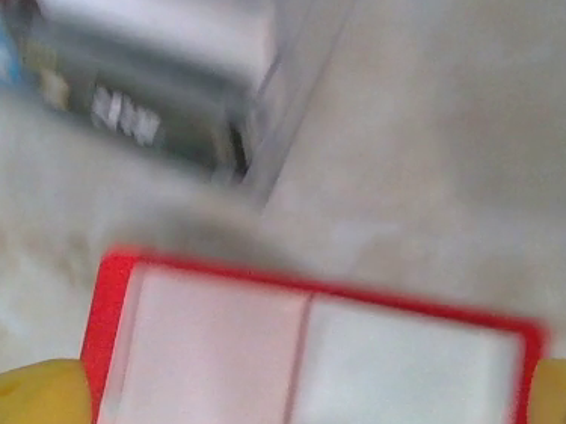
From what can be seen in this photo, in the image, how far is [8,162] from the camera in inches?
10.20

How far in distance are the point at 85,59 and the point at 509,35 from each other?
156mm

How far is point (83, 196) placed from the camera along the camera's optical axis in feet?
0.819

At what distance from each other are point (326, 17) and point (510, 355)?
14.6 centimetres

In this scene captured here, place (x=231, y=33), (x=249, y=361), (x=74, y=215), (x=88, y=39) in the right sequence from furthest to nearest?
(x=74, y=215) > (x=249, y=361) > (x=88, y=39) > (x=231, y=33)

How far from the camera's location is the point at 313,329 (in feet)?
0.711

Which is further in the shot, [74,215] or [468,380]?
[74,215]

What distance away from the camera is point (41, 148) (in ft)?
0.841

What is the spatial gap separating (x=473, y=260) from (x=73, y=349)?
0.159 meters

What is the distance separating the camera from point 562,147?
0.212 m

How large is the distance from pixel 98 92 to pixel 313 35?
87 mm

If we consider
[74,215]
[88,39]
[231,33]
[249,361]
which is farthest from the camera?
[74,215]

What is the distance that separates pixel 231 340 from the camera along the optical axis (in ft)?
0.723

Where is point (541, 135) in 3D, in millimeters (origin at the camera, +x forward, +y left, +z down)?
(214, -96, -29)

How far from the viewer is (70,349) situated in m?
0.244

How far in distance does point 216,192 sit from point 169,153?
0.083ft

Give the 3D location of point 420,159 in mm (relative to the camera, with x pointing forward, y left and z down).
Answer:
(222, -52, -20)

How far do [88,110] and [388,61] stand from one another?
0.386ft

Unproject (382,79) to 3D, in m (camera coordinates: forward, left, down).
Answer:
(0.229, -0.039, -0.052)

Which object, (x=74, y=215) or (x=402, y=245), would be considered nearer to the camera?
(x=402, y=245)

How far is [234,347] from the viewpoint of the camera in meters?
0.220

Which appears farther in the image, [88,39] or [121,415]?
[121,415]

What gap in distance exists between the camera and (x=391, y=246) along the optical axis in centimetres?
22.1
